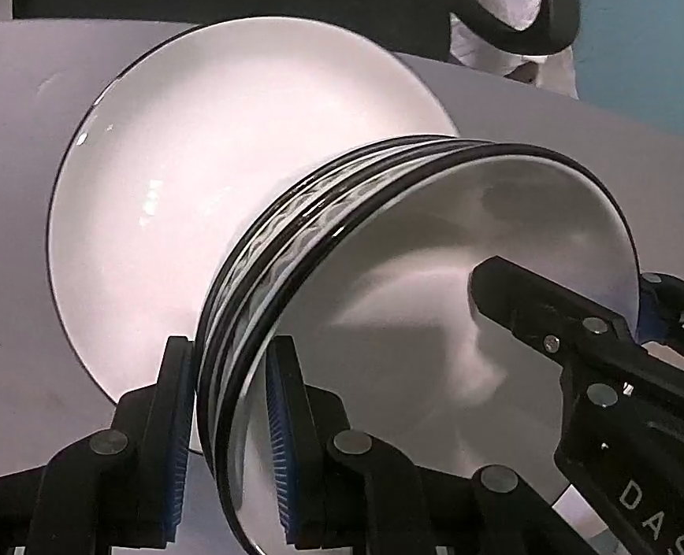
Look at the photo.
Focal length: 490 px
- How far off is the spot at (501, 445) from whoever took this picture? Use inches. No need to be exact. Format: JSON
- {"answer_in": 6}
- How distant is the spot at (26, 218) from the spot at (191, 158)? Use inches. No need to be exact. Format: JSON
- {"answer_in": 3}
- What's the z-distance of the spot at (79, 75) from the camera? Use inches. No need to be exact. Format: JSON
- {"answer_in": 7}
